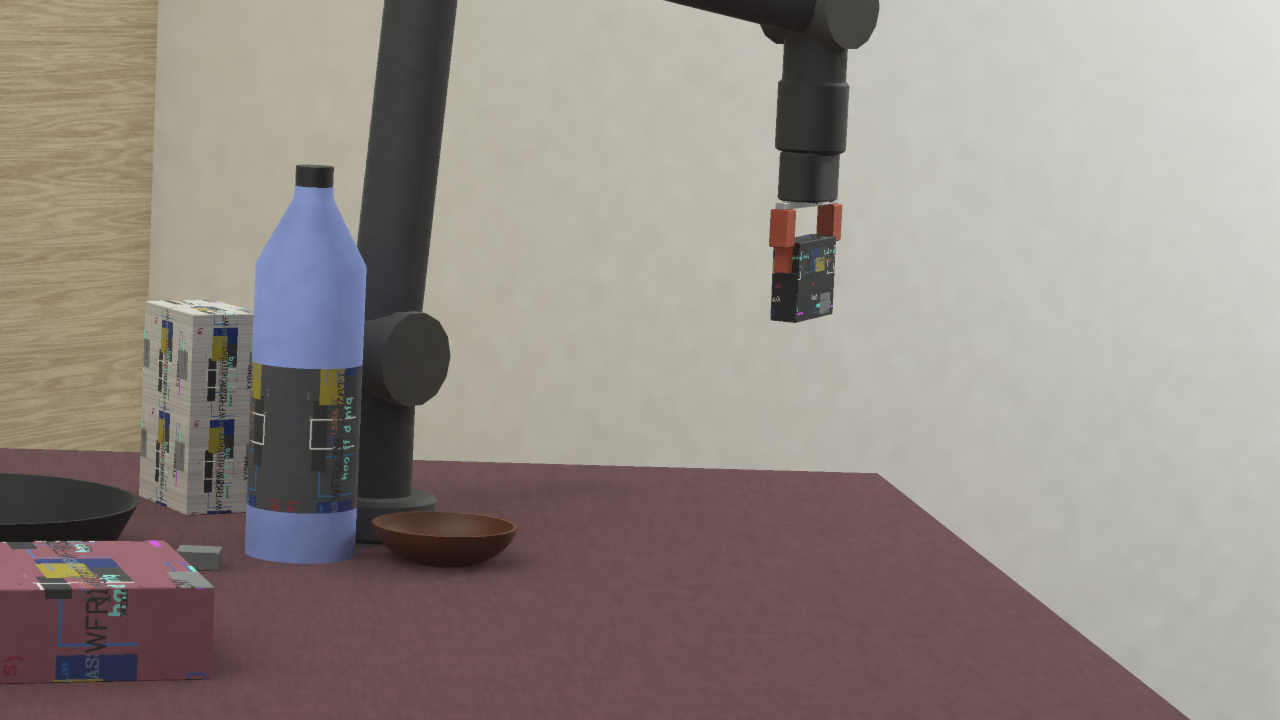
depth to the box at pixel (805,281) (meters): 3.23
point (678,458) z-depth (meters): 5.62
sensor-to-point (454,549) distance (meters): 2.73
nearest pick (the block at pixel (202,556), point (808,273)): block at pixel (202,556)
Euclidean the block at pixel (202,556)–the box at pixel (805,281) (meters): 0.77
direct distance the bowl at pixel (444,537)–point (1182,706) (meters): 2.59
